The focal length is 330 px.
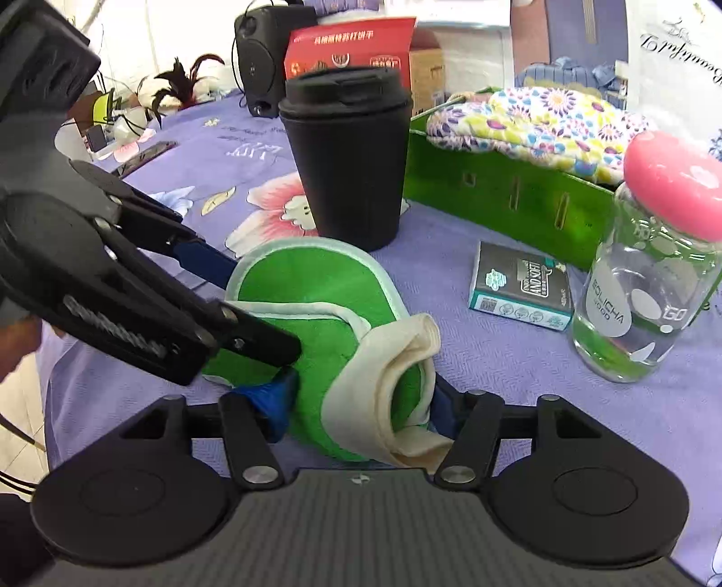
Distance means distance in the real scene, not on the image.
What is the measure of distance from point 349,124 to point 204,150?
1.308 feet

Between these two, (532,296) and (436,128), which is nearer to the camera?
(532,296)

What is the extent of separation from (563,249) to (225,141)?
1.625 ft

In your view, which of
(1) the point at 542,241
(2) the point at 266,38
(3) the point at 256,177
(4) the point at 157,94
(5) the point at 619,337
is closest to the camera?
(5) the point at 619,337

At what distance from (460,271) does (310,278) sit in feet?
0.334

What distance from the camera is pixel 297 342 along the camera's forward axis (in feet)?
0.458

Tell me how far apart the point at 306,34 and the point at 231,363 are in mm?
520

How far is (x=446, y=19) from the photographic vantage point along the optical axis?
0.359 m

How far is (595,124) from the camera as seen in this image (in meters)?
0.197

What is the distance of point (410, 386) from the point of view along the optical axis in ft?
0.363

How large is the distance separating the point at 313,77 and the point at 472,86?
379 mm

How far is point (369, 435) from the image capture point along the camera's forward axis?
96 mm

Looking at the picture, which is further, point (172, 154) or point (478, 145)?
point (172, 154)

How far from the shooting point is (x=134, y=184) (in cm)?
41.2

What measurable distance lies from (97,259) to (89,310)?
19 millimetres

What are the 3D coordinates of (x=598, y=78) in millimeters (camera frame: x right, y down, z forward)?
(313, -285, 291)

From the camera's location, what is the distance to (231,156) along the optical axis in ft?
1.362

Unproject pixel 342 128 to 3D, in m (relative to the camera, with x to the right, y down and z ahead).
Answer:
(-0.010, -0.091, 0.169)

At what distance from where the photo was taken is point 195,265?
0.187 meters

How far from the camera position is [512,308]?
178 mm

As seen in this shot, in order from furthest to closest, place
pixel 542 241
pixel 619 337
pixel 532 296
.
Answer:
pixel 542 241 → pixel 532 296 → pixel 619 337

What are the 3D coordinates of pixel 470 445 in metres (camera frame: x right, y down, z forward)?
(0.024, 0.033, 0.066)
